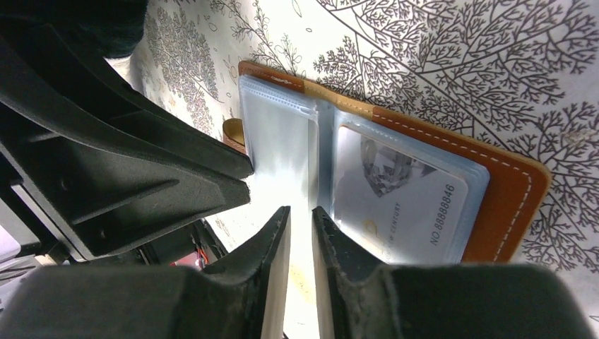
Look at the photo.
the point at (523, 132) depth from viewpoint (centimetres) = 8.2
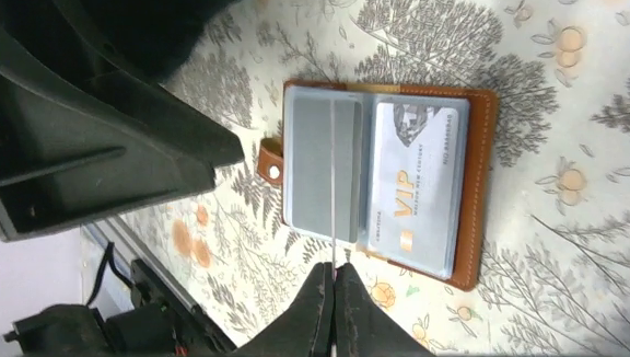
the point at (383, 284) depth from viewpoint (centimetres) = 29.4
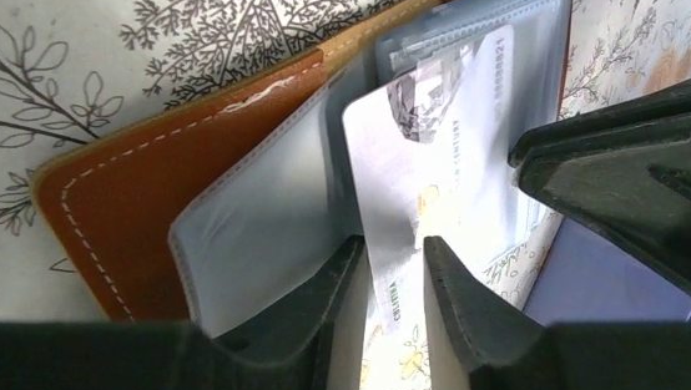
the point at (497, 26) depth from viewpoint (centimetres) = 13.3
